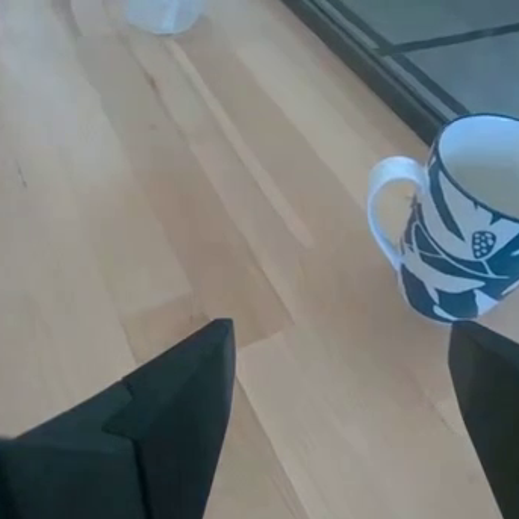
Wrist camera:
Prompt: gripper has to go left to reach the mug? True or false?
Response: false

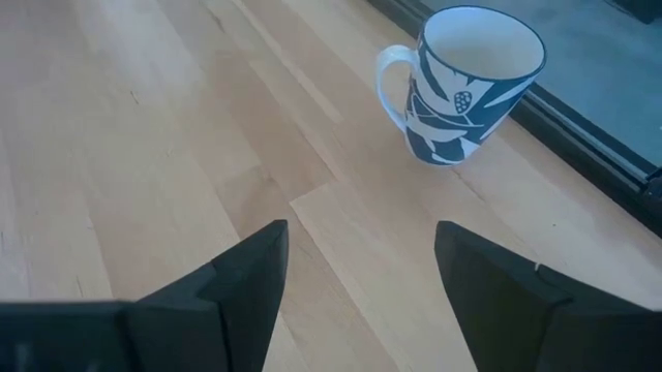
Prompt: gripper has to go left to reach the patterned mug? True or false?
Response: false

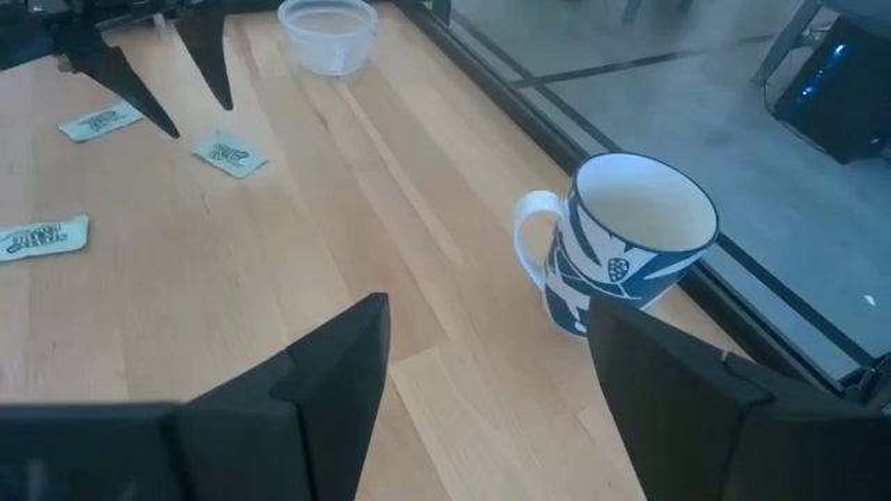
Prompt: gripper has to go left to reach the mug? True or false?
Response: false

